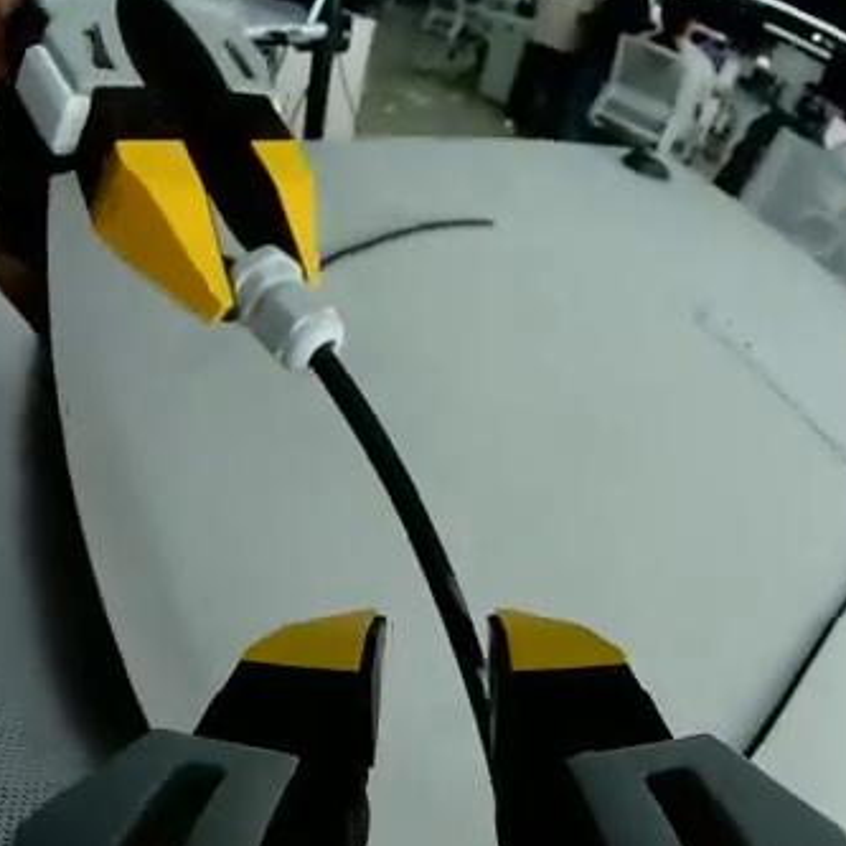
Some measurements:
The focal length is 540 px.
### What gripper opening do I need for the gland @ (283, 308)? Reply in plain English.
Edge to edge, the gland @ (283, 308) spans 1.7 cm.

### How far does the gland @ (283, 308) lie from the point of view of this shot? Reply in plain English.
The distance from the camera to the gland @ (283, 308) is 11.3 cm.

